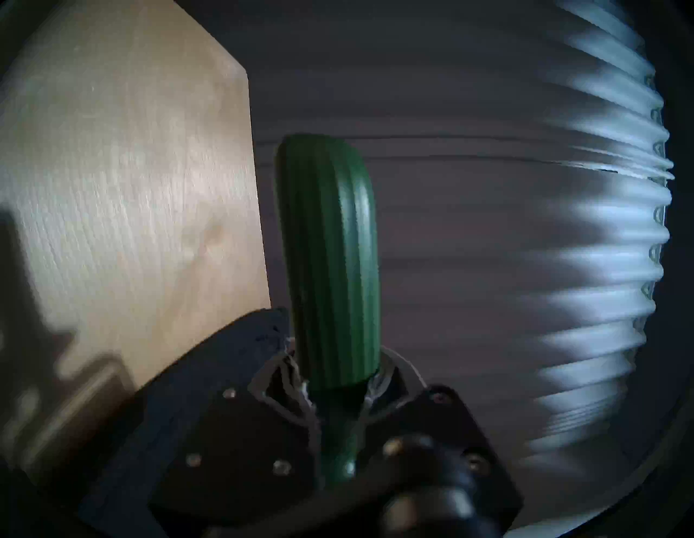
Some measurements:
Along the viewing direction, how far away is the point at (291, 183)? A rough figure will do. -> 0.07 metres
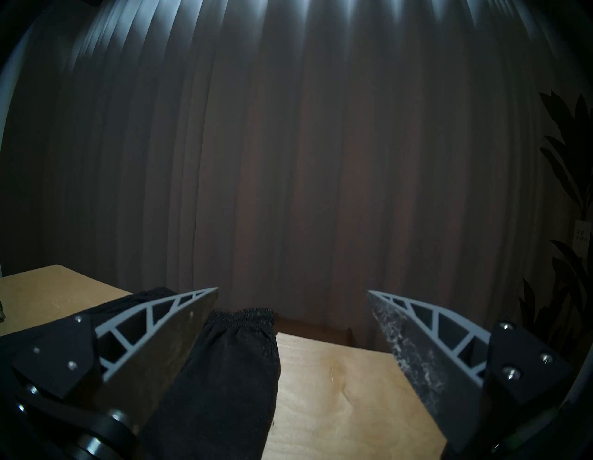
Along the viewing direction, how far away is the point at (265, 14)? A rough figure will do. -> 0.98 metres
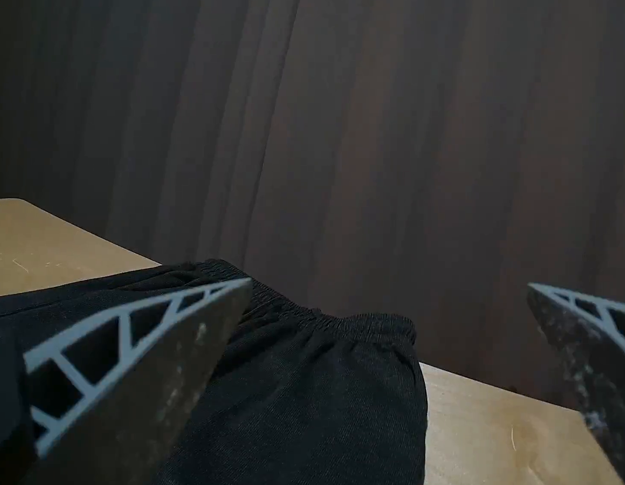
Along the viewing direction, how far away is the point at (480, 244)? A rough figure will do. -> 1.03 metres
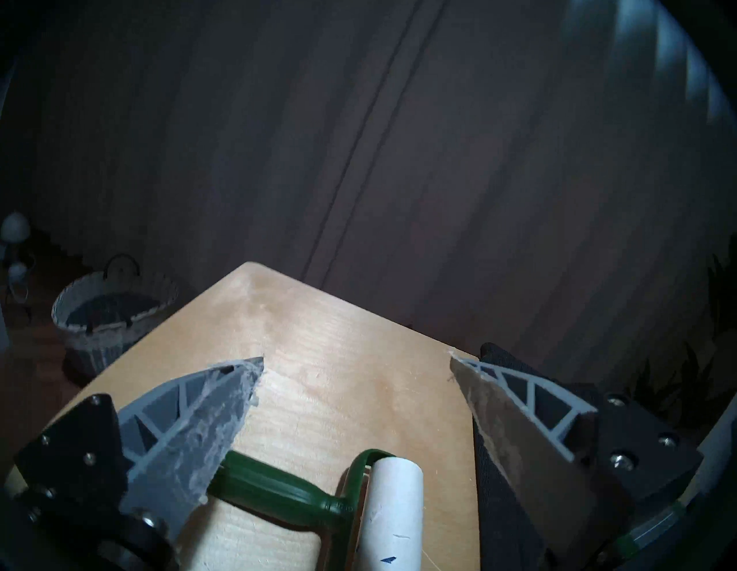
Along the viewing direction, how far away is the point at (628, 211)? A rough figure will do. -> 0.92 metres
